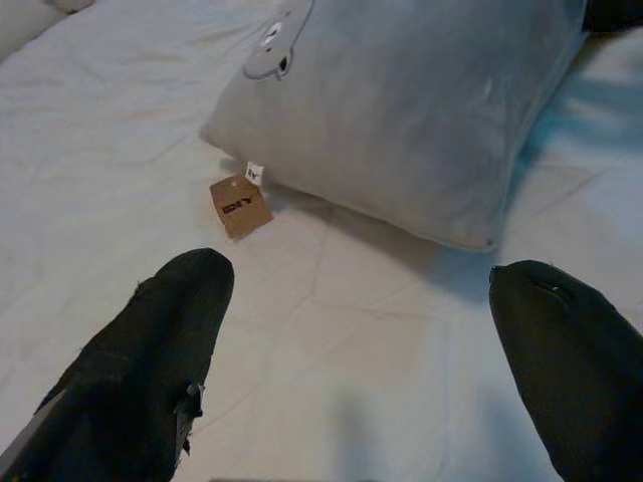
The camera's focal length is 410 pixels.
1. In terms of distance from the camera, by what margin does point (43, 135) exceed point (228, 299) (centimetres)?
43.1 cm
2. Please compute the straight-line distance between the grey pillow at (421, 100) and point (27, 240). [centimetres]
40.5 cm
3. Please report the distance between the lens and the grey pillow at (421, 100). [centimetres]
19.8 cm
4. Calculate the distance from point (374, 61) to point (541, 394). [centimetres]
17.7 cm
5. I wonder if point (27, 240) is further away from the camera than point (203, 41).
nope
